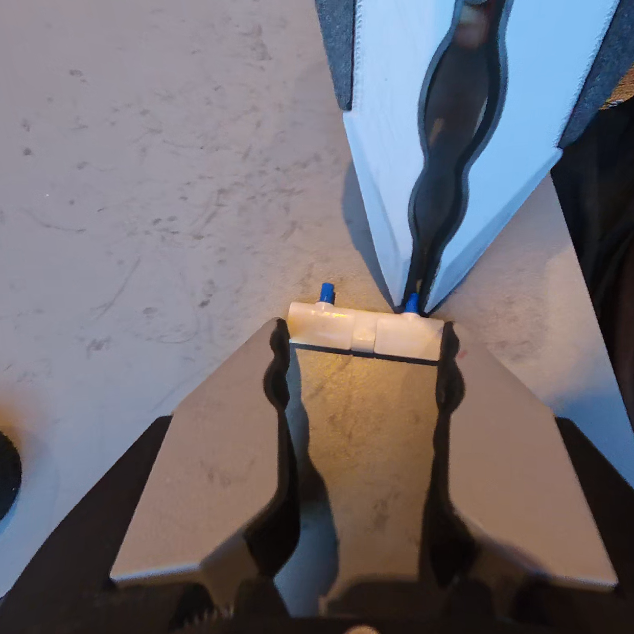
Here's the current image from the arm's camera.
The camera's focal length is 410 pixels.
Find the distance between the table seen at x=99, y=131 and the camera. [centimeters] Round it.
20 cm.
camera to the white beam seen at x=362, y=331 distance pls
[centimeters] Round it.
15 cm.
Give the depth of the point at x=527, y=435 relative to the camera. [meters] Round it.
0.08 m.
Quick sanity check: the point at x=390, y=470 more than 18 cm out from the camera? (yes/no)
No.
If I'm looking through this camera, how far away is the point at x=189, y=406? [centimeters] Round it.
10 cm.
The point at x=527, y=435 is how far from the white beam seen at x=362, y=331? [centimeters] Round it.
8 cm.
